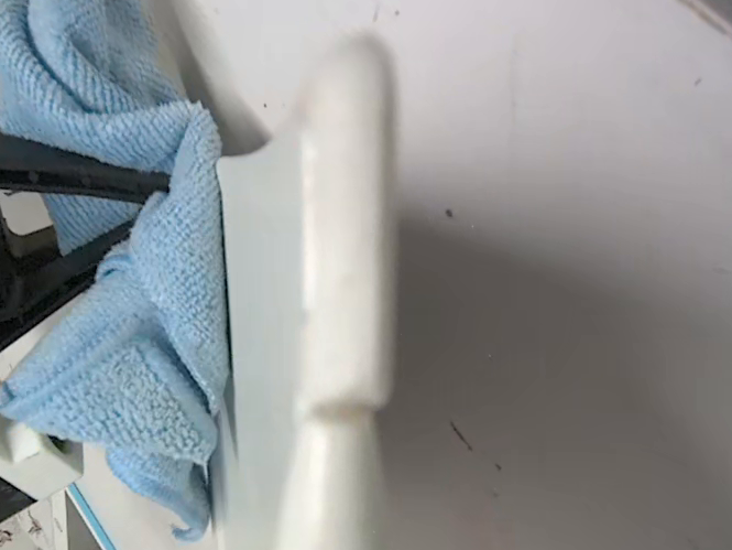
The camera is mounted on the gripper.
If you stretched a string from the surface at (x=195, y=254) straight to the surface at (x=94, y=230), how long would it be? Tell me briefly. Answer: Roughly 5.6 centimetres.
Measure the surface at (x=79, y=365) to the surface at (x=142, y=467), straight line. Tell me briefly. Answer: About 3.7 centimetres, straight-line.
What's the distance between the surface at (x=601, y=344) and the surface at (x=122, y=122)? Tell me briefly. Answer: roughly 12.9 centimetres
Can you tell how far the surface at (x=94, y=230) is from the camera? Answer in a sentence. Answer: It's roughly 21.4 centimetres from the lens.
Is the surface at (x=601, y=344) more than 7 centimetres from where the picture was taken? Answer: yes
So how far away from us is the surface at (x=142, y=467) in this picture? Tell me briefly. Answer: Close to 19.3 centimetres.
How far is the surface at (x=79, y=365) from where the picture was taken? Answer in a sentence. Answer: I'd say 17.1 centimetres.
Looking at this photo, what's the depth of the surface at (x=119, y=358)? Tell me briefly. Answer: 17.0 centimetres.
